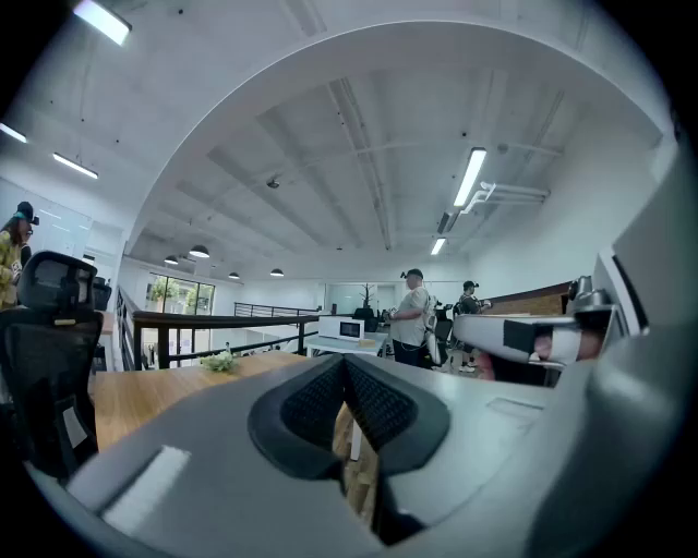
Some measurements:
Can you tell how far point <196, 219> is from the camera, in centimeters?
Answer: approx. 396.1 centimeters
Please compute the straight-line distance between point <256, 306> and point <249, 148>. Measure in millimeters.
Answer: approx. 6345 millimeters
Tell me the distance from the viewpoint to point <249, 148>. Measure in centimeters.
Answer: approx. 219.6 centimeters
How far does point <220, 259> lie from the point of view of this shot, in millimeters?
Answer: approx. 5963 millimeters
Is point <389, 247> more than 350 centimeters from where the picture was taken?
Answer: yes
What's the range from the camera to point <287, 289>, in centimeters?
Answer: approx. 691.4 centimeters
